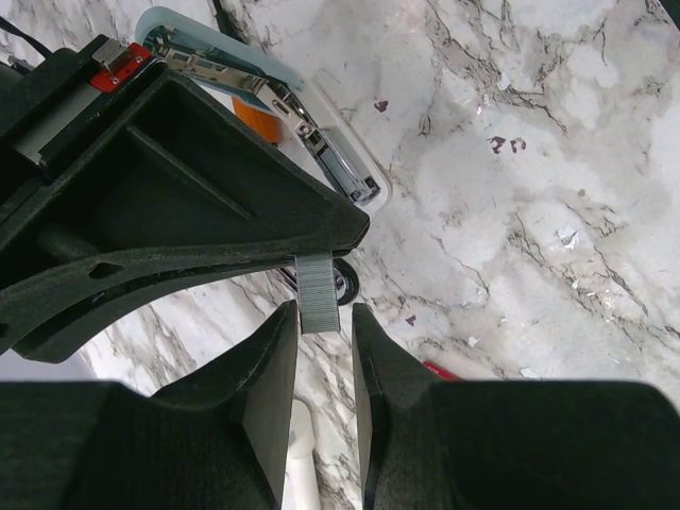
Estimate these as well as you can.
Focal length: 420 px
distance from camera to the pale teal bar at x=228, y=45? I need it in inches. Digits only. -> 9.3
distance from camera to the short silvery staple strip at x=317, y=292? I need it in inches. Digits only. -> 5.3
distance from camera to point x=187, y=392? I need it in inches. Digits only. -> 2.8
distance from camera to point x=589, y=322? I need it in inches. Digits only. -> 9.8
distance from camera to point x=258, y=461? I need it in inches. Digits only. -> 3.3
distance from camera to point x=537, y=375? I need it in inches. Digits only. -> 10.8
